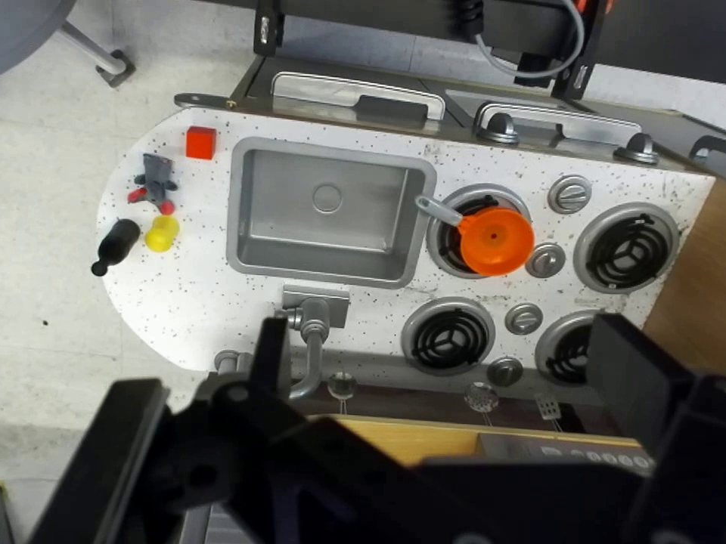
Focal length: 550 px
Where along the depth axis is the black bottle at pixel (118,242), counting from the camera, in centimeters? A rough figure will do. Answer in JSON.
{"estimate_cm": 70}

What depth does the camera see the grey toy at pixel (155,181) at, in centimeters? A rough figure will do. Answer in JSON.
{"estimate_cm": 68}

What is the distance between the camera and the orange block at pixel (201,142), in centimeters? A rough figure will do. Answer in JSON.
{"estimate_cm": 65}

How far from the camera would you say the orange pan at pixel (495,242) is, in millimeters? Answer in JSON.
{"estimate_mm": 697}

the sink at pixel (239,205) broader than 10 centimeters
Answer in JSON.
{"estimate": true}

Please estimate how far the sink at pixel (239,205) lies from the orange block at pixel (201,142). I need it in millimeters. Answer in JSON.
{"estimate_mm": 97}

